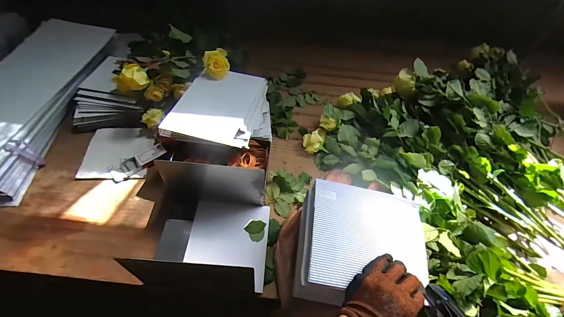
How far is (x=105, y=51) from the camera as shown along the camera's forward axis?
82.8cm

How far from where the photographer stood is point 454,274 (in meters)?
0.46

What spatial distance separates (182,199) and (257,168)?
0.567 feet

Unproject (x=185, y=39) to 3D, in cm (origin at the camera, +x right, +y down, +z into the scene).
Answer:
(-25.7, -31.7, 71.8)

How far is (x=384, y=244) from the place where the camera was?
0.45 metres

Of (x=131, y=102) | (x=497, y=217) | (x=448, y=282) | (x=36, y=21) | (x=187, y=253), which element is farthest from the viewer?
(x=36, y=21)

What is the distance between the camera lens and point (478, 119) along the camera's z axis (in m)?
0.64

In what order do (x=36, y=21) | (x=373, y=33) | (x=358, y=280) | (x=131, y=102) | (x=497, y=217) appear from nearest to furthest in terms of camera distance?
1. (x=358, y=280)
2. (x=497, y=217)
3. (x=131, y=102)
4. (x=36, y=21)
5. (x=373, y=33)

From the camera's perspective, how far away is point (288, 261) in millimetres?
545

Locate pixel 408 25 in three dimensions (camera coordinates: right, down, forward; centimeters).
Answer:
(50.4, -53.1, 107.9)

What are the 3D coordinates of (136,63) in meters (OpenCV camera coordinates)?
(-0.329, -0.216, 0.612)

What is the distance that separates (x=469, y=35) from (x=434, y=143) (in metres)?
0.66

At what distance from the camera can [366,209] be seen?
1.556 ft

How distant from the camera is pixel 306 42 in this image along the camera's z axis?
4.147ft

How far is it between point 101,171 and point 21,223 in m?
0.18

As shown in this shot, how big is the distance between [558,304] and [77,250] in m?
0.89

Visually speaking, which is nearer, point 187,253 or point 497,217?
point 187,253

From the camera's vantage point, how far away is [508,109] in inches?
30.76

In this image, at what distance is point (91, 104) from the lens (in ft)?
2.26

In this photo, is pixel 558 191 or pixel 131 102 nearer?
pixel 558 191

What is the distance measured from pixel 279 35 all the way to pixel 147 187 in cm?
94.0

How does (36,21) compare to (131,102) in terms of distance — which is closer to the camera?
(131,102)

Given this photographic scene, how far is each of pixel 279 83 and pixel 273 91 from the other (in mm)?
48
